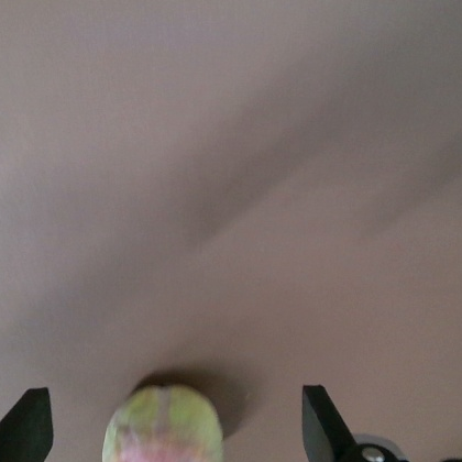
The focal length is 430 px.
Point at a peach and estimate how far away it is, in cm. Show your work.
Pixel: (164, 444)
Endpoints: (103, 443), (222, 443)
Apparent size = 222 - 103 = 119 px
Actual size ~ 6.8 cm
Depth = focal length * actual size / apparent size = 430 * 6.8 / 119 = 24.6 cm
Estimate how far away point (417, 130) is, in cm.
23.1
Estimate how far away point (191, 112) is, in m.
0.227
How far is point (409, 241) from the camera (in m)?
0.257
